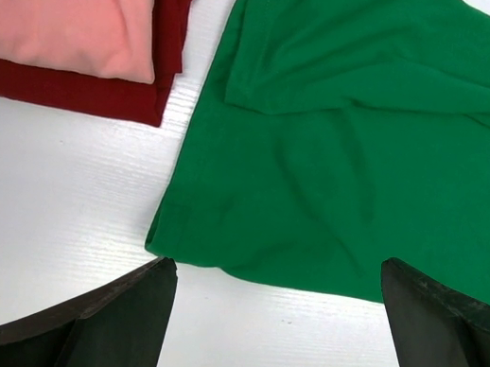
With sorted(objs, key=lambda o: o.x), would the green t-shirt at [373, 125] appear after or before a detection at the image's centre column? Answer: after
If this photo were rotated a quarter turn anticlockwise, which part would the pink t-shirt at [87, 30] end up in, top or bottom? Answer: bottom
